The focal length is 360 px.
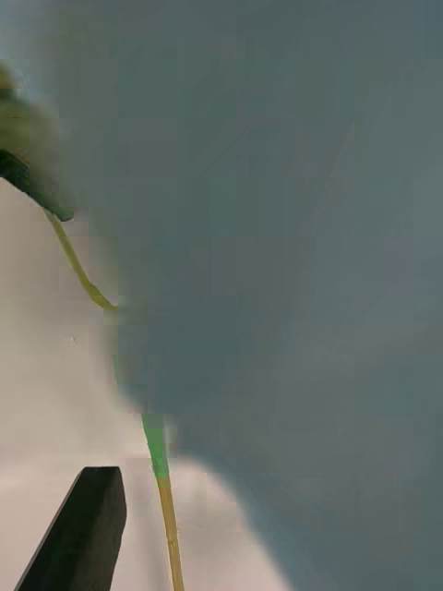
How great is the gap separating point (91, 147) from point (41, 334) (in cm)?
5.6

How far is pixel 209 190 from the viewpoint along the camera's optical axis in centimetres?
10.6

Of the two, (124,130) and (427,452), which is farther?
(427,452)

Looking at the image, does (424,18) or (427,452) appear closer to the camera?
(424,18)

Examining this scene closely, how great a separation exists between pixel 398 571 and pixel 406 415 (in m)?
0.06

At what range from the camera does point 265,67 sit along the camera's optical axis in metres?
0.10

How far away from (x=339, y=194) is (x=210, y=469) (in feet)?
0.32

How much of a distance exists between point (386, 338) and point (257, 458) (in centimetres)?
5.8

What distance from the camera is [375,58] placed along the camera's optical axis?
0.342ft

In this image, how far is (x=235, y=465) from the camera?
4.74 inches

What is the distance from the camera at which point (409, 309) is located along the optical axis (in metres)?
0.12

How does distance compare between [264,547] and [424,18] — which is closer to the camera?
[424,18]

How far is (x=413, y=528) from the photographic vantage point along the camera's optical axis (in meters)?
0.13

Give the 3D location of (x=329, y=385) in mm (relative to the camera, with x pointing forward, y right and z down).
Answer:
(119, 37, 29)

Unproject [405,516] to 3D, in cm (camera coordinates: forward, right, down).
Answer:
(13.0, 6.8, 8.0)

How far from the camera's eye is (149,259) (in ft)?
0.35

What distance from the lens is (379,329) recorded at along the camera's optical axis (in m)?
0.12

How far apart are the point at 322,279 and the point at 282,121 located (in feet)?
0.16

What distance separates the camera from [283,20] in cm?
10.1

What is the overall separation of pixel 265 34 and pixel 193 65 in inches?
0.87

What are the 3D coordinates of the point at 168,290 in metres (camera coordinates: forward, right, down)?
(0.109, -0.015, -0.002)
